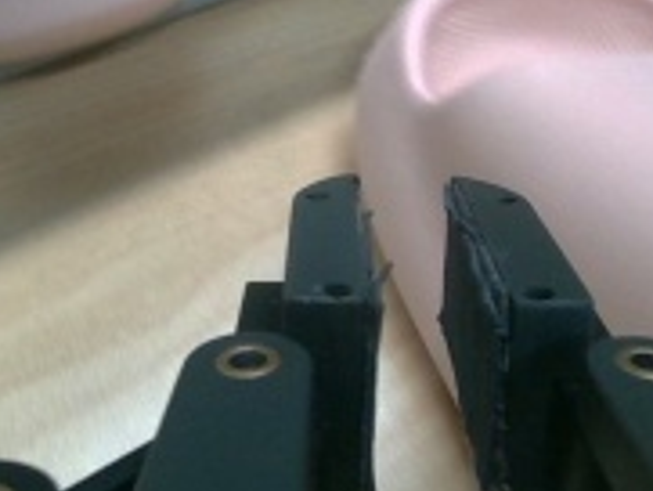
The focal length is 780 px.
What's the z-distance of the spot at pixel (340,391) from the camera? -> 3.3 inches.
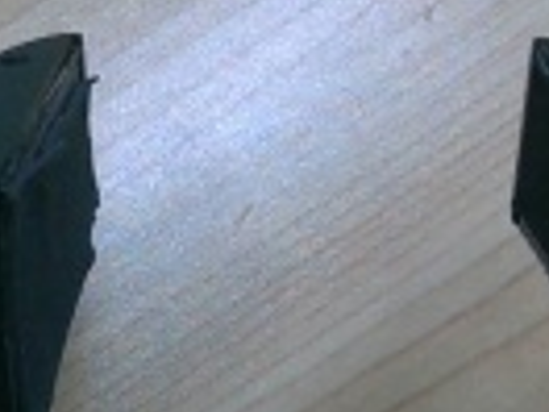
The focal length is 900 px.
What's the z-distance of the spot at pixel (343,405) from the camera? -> 5.0 inches.
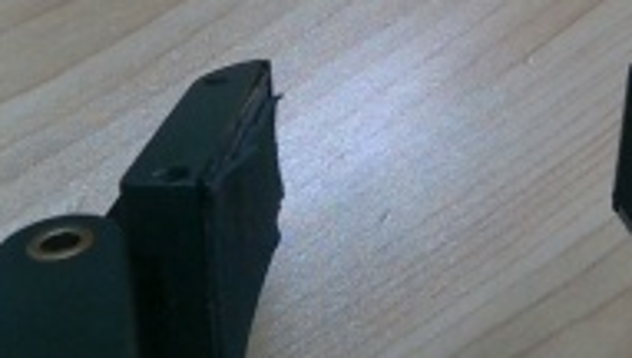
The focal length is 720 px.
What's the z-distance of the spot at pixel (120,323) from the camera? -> 2.6 inches.
